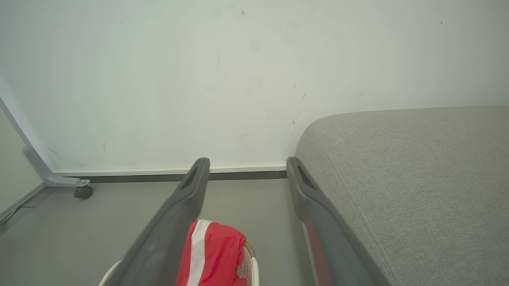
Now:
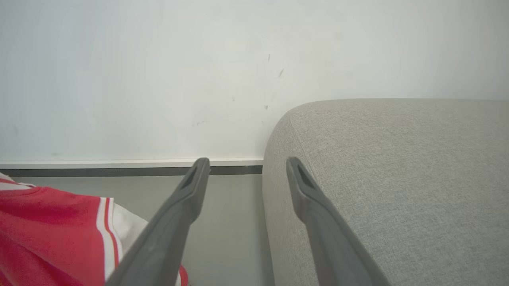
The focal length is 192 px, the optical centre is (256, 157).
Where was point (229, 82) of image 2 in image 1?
[264, 105]
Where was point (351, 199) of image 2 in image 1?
[352, 170]
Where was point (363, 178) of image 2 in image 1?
[360, 158]
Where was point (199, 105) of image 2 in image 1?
[242, 124]
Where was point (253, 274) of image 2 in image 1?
[288, 252]
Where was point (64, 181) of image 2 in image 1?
[134, 185]
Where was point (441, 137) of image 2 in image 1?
[418, 133]
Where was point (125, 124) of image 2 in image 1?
[186, 140]
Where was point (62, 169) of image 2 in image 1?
[134, 176]
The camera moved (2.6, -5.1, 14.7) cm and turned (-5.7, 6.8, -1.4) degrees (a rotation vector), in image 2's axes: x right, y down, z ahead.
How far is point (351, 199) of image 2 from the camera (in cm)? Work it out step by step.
Same point in image 1: (352, 170)
Lens distortion: small
With the camera's turn undone = (352, 170) rotated by (5.7, -6.8, 1.4) degrees = (325, 153)
Parallax in y = 153 - 199 = -46 px
Pixels from centre = 153 - 157 = -4 px
Depth = (focal length × move down - pixels from centre × move ahead) / parallax = (192 × (-5.1) - (-4) × 14.7) / (-46) = (-979.2 - (-58.8)) / (-46) = -920.4 / (-46) = 20.0 cm
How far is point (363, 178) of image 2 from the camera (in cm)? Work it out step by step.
Same point in image 1: (360, 158)
Lens distortion: small
With the camera's turn undone = (360, 158) rotated by (5.7, -6.8, 1.4) degrees = (333, 141)
Parallax in y = 141 - 178 = -37 px
Pixels from centre = 141 - 157 = -16 px
Depth = (focal length × move down - pixels from centre × move ahead) / parallax = (192 × (-5.1) - (-16) × 14.7) / (-37) = (-979.2 - (-235.2)) / (-37) = -744 / (-37) = 20.1 cm
